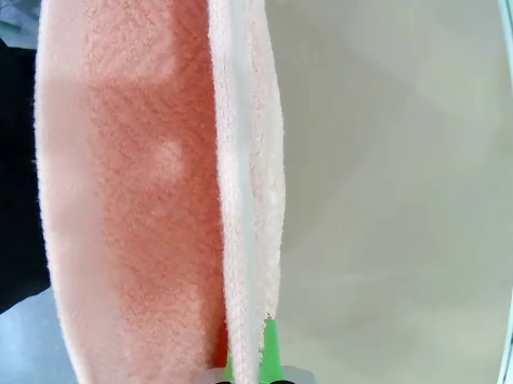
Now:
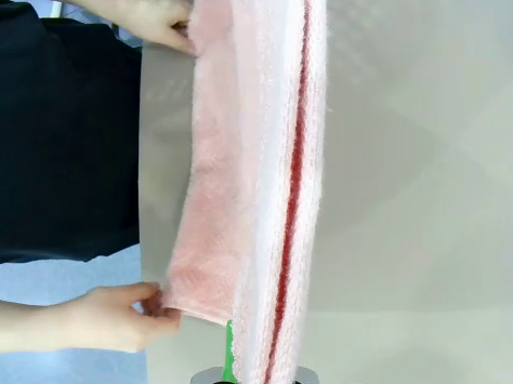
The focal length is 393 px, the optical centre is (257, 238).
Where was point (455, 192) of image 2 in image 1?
[394, 153]
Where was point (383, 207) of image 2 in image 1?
[319, 174]
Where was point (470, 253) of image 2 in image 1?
[414, 216]
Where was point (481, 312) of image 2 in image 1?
[431, 276]
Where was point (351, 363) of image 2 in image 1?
[299, 339]
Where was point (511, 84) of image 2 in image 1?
[449, 40]
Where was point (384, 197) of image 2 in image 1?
[319, 163]
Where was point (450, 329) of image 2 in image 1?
[400, 296]
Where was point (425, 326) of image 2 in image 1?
[373, 294]
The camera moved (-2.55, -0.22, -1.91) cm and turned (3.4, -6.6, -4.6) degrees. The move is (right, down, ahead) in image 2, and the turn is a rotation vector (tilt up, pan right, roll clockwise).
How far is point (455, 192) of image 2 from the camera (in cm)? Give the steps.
Same point in image 1: (394, 153)
Lens distortion: too large to triangulate
Depth by eye ≈ 43.3 cm
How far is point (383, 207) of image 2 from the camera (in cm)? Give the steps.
Same point in image 1: (319, 174)
Lens distortion: too large to triangulate
Depth by eye ≈ 46.2 cm
